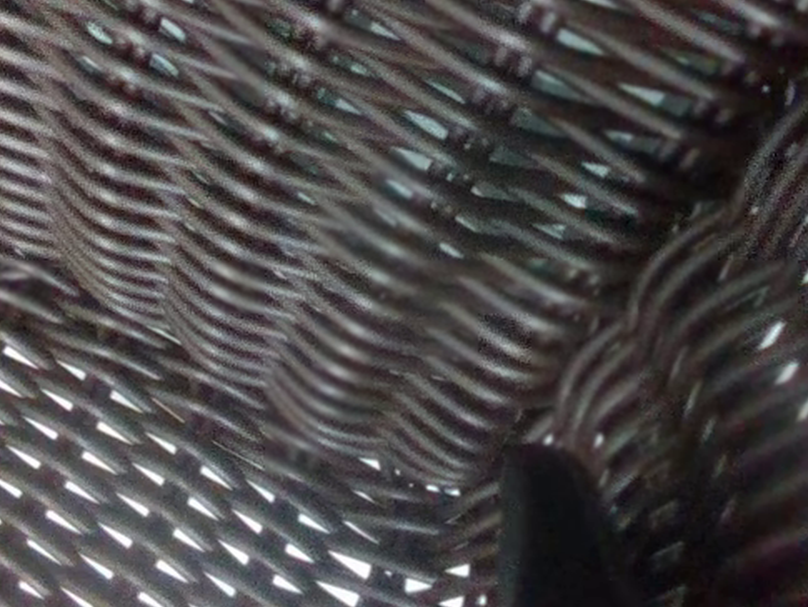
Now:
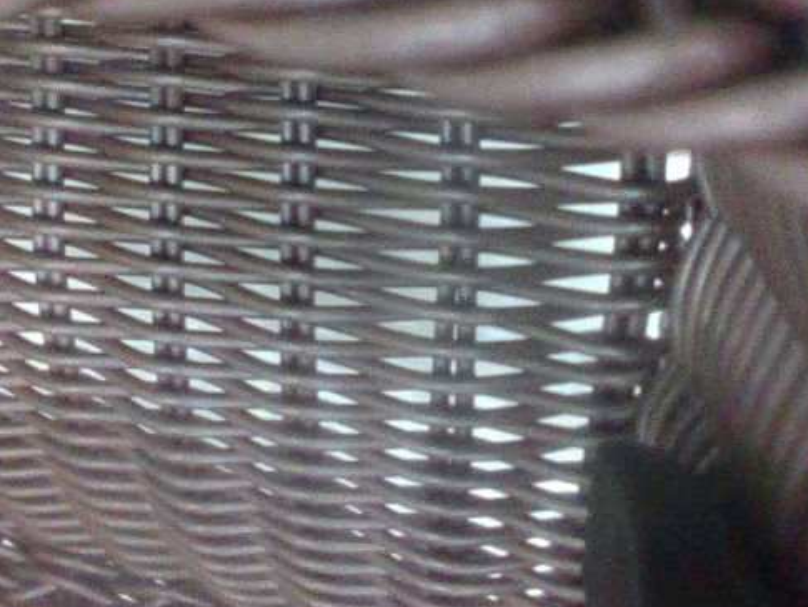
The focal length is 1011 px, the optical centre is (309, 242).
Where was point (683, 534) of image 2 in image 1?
on the gripper
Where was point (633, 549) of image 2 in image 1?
on the gripper
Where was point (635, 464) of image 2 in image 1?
on the gripper
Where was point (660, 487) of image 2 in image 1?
on the gripper
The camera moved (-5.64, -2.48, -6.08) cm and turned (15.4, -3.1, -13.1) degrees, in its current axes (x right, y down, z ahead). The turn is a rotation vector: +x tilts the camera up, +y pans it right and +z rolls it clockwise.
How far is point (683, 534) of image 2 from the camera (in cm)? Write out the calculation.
Match in image 1: it moves with the camera, so can't triangulate
Depth by eye ~ 10.0 cm
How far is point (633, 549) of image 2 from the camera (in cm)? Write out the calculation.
Match in image 1: it moves with the camera, so can't triangulate
Depth by eye ~ 10.2 cm
